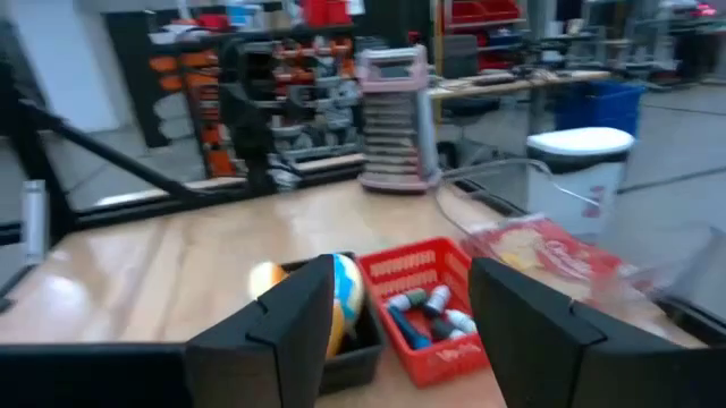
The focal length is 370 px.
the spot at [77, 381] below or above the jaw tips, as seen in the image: Below.
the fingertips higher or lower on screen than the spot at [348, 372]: Higher.
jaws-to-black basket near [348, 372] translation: 2.3 centimetres to the left, then 17.5 centimetres down, then 13.4 centimetres forward.
